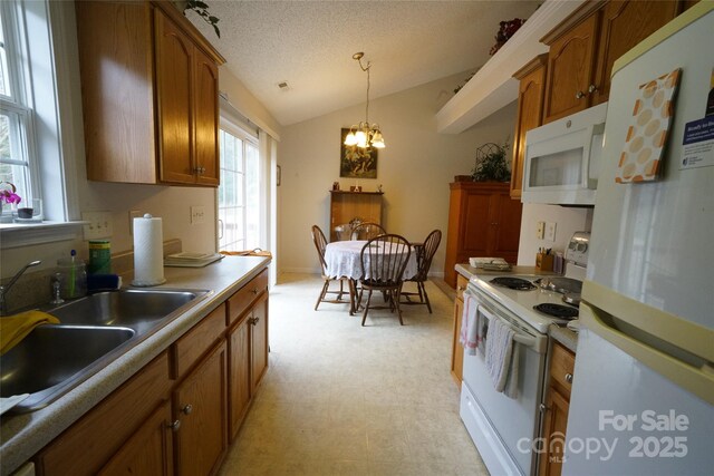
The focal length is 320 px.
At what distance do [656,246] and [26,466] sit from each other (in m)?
1.17

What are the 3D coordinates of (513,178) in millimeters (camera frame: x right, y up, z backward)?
(1050, 396, -2168)

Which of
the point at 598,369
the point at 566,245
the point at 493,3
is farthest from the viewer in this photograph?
the point at 493,3

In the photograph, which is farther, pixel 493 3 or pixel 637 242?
pixel 493 3

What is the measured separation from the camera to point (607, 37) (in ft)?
4.45

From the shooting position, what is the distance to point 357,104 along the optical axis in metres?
5.07

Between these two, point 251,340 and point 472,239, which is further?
point 472,239

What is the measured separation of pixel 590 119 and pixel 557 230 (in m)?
0.95

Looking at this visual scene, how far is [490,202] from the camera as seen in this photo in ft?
14.9

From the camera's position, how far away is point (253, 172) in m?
4.11

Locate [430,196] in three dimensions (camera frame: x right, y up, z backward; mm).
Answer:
(1198, 677, -5305)

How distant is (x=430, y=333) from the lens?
3.13m

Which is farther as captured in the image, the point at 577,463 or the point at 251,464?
the point at 251,464

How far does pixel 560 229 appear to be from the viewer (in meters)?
2.00

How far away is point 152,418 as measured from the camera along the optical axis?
89 cm

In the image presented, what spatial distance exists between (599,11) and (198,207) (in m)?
2.53

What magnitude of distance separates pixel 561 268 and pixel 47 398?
226 cm

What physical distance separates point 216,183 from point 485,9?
2949 mm

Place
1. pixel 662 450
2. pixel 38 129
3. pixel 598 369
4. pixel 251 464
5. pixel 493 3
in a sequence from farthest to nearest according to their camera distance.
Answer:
pixel 493 3 → pixel 251 464 → pixel 38 129 → pixel 598 369 → pixel 662 450

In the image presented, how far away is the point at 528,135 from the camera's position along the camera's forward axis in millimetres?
1706

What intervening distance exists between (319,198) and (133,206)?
367 centimetres

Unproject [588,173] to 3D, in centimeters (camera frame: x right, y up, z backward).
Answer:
(90, 25, -126)

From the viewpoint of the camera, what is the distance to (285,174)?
17.0 ft
